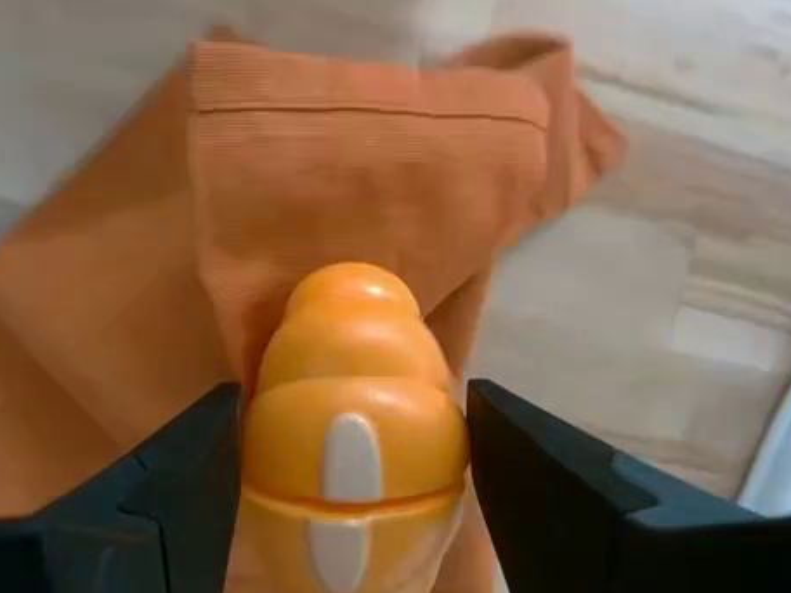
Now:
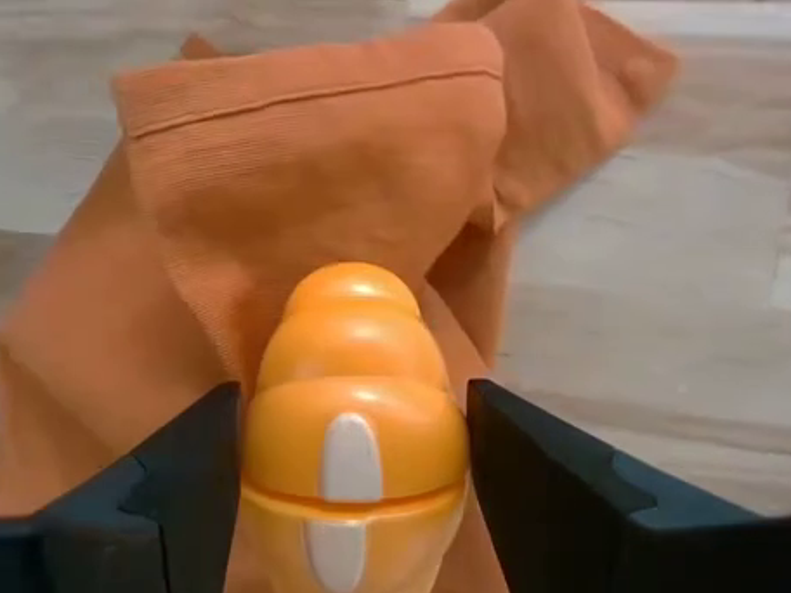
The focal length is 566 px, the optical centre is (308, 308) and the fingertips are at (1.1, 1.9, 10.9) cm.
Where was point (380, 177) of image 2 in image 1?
[424, 197]
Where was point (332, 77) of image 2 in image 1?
[397, 96]
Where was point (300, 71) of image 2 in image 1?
[370, 84]
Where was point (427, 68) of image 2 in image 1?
[484, 108]
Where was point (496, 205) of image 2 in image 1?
[504, 238]
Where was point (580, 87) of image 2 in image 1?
[566, 149]
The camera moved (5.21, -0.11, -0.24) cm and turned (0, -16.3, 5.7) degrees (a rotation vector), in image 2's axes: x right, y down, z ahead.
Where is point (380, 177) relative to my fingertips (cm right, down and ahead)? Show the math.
Same point in image 1: (424, 197)
Lens distortion: small
Without the rotation = (424, 197) rotated by (0, 16.3, -5.7) degrees = (594, 165)
Disparity in x = 594 - 380 = 214 px
Pixels from centre = 594 - 308 = 286 px
Depth = (focal length * move right - pixels from centre * move ahead) / disparity = (566 * 5.21 - 286 * (-0.24)) / 214 = (2948.86 - (-68.64)) / 214 = 3017.5 / 214 = 14.1 cm
Right of the camera = (x - centre x) * depth / focal length = (380 - 308) * 14.1 / 566 = 1.8 cm
Down from the camera = (y - centre y) * depth / focal length = (177 - 308) * 14.1 / 566 = -3.3 cm
From the fingertips = (right, down, depth) - fingertips = (1.8, -3.3, 14.1) - (1.1, 1.9, 10.9) = (0.7, -5.2, 3.2) cm
If I closed now, would that point be between the fingertips? no
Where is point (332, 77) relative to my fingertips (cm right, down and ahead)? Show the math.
Same point in image 1: (397, 96)
Lens distortion: small
Without the rotation = (397, 96) rotated by (0, 16.3, -5.7) degrees = (550, 61)
Disparity in x = 550 - 332 = 218 px
Pixels from centre = 550 - 308 = 242 px
Depth = (focal length * move right - pixels from centre * move ahead) / disparity = (566 * 5.21 - 242 * (-0.24)) / 218 = (2948.86 - (-58.08)) / 218 = 3006.94 / 218 = 13.8 cm
Right of the camera = (x - centre x) * depth / focal length = (332 - 308) * 13.8 / 566 = 0.6 cm
Down from the camera = (y - centre y) * depth / focal length = (77 - 308) * 13.8 / 566 = -5.6 cm
From the fingertips = (right, down, depth) - fingertips = (0.6, -5.6, 13.8) - (1.1, 1.9, 10.9) = (-0.5, -7.5, 2.9) cm
If I closed now, would that point be between the fingertips? no
